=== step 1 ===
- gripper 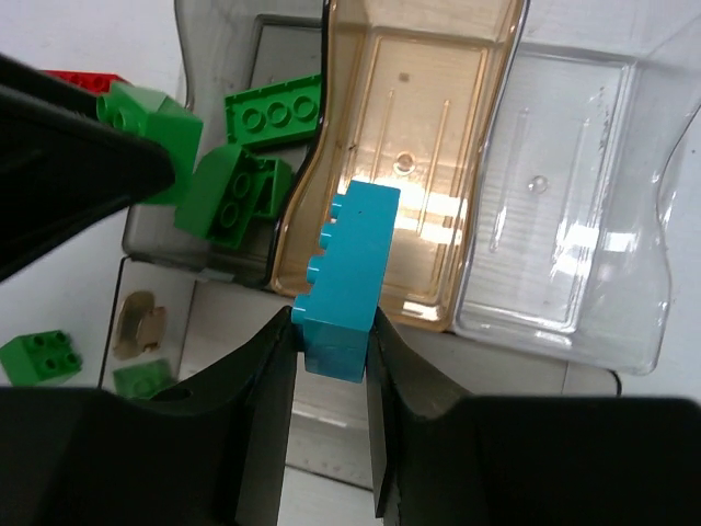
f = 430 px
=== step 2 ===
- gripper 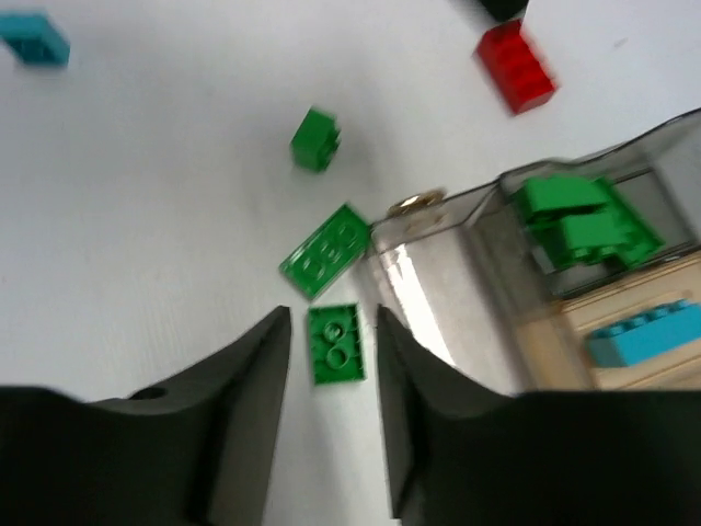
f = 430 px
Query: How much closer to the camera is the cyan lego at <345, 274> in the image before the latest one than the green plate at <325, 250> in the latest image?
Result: 0.161 meters
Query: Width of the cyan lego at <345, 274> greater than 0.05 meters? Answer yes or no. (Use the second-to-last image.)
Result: no
